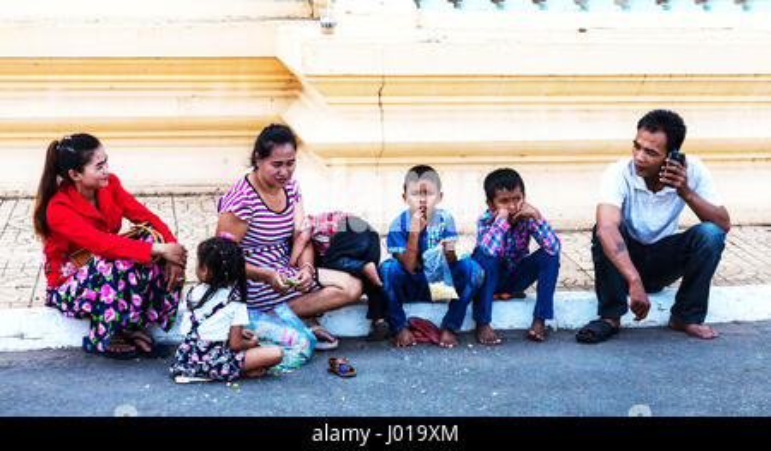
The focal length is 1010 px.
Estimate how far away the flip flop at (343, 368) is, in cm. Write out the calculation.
Edge pixels: (327, 368), (355, 369)
Actual size ≈ 11.4 cm
Size in pixels = sqrt((355 - 327)^2 + (369 - 368)^2) = 28 px
Depth = focal length * actual size / size in pixels = 1010 * 11.4 / 28 = 411.2 cm
